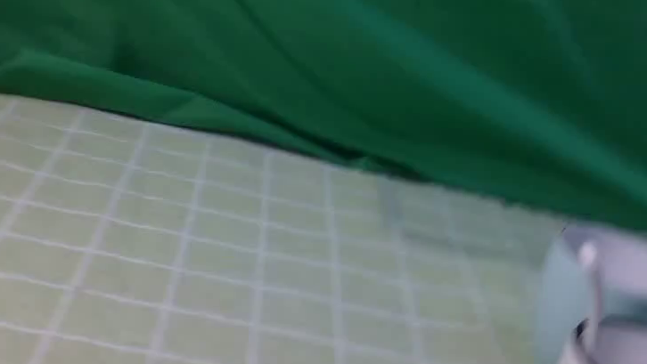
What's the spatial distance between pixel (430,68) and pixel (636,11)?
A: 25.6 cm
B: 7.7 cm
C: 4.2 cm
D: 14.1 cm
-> D
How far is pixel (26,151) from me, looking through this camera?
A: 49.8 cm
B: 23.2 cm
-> A
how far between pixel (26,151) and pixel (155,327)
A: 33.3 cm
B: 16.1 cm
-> B
